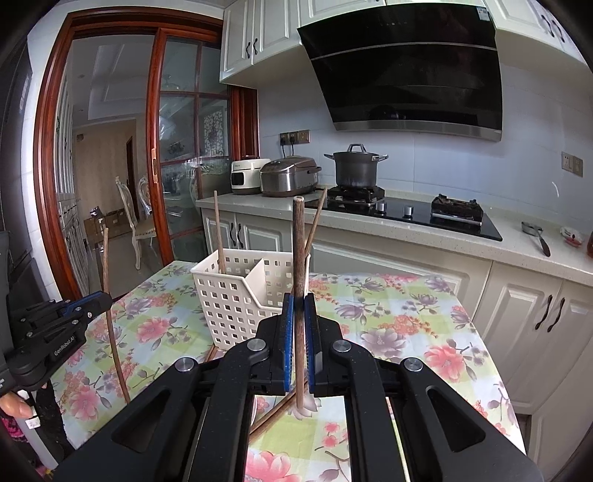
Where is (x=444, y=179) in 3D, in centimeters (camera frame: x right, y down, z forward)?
(75.5, -33.5, 96.6)

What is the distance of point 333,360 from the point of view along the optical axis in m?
0.074

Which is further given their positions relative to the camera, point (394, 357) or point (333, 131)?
point (333, 131)

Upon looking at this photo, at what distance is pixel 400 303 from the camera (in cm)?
43.9

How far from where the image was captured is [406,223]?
663 millimetres

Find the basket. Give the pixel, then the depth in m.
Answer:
(237,296), 0.284 m

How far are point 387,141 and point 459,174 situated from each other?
43.1 centimetres

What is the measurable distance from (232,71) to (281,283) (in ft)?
4.894

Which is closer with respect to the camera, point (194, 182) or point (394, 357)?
point (394, 357)

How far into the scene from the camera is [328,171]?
1387mm

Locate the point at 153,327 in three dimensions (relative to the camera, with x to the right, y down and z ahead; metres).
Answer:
(-0.289, 0.166, 0.369)

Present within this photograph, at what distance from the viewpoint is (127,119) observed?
3.393 metres

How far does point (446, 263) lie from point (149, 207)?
3605 millimetres

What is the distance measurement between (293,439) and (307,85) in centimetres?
167.3

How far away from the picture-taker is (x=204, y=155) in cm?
149.0

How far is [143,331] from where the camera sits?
355 millimetres

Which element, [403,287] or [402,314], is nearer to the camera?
[402,314]

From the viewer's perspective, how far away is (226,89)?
1.453 m
